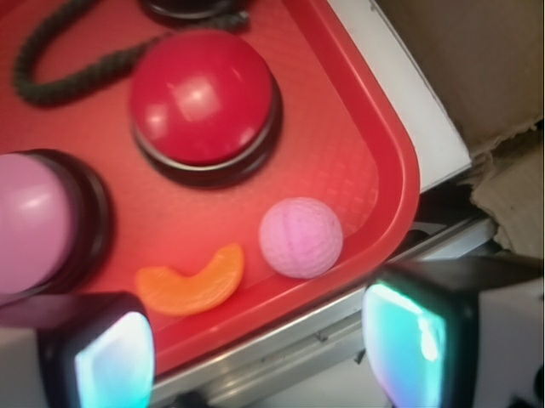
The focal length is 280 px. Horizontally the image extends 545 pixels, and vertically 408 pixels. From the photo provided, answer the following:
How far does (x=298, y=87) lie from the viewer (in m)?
0.171

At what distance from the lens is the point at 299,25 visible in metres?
0.175

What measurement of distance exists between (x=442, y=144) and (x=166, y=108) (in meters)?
0.165

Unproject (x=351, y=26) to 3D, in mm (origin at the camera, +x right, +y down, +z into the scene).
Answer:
(62, -121, 180)

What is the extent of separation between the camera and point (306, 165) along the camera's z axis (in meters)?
0.166

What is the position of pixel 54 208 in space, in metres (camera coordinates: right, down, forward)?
(-0.097, 0.000, 0.129)

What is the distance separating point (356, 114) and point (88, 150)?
0.533 feet

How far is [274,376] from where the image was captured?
0.461ft

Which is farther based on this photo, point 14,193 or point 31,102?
point 31,102

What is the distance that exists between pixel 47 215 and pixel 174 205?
62 millimetres

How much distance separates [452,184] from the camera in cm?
17.0

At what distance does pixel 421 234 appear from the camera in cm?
16.4

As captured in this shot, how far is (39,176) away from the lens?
0.424ft

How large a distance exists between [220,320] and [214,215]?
0.187ft

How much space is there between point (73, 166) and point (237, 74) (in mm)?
99

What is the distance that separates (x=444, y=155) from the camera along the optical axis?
170 millimetres

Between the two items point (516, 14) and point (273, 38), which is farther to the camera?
point (273, 38)

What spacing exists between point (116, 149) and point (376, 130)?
6.01 inches

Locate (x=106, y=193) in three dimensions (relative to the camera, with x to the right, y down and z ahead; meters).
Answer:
(-0.089, -0.009, 0.161)

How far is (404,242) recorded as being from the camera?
6.46 inches

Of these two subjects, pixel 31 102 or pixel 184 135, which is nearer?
pixel 184 135
